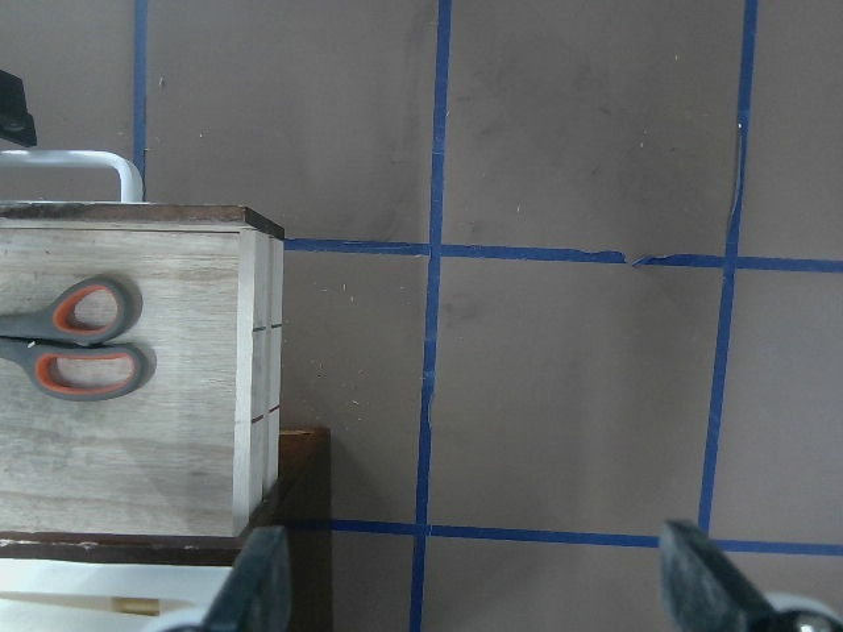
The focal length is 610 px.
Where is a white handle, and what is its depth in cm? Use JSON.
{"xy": [136, 181], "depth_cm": 36.0}
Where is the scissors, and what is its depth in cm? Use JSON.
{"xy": [40, 339], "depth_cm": 38.5}
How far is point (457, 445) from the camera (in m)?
0.517
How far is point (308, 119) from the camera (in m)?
0.492
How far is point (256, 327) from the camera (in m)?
0.348
